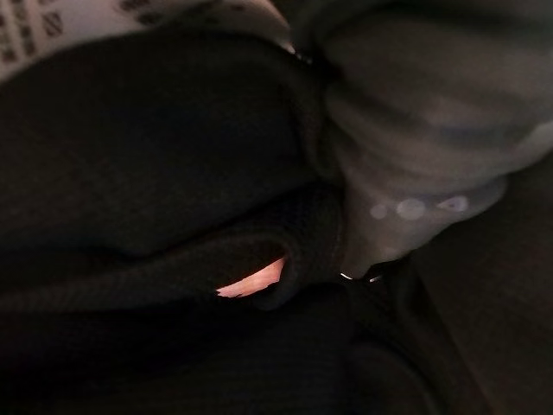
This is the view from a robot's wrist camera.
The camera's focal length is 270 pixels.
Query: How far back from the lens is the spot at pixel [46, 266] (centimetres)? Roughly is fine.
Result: 6 cm
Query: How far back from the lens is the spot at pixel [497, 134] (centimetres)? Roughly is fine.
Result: 6 cm
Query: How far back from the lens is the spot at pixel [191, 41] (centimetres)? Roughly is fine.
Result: 6 cm
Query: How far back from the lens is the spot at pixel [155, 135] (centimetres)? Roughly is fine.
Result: 7 cm
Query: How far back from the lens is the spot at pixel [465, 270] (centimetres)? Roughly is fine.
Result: 8 cm
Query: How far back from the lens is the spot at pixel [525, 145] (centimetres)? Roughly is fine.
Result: 6 cm
